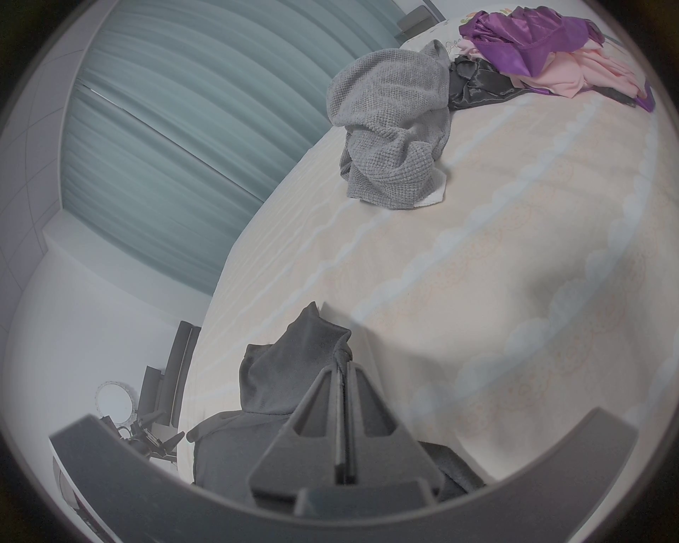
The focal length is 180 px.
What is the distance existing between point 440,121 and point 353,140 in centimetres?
11.1

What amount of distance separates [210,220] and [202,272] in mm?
836

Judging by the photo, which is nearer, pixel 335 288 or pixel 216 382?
pixel 335 288

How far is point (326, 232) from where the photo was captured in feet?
0.815

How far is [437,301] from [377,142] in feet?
0.450

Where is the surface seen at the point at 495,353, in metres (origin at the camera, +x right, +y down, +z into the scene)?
(0.077, 0.040, 0.069)

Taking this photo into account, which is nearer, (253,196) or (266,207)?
(266,207)

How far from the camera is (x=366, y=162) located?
0.139 meters

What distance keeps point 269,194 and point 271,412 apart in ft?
4.886

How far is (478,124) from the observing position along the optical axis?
0.132 m

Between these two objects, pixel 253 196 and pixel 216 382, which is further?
pixel 253 196

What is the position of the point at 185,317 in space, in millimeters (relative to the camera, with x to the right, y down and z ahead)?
(-1895, 569, 1809)

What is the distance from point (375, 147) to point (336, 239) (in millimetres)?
112

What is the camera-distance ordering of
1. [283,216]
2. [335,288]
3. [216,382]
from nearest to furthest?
[335,288] < [216,382] < [283,216]

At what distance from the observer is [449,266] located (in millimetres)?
107

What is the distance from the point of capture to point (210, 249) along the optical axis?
1679 millimetres

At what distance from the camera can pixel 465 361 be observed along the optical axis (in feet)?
0.253

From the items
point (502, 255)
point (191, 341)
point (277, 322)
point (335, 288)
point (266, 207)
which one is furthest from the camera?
point (191, 341)

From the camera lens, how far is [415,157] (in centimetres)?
11.5

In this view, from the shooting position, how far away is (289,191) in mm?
625

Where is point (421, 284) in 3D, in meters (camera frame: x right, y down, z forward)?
(0.055, 0.008, 0.116)

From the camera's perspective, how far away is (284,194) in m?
0.668

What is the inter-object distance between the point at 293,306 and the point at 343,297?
0.286ft
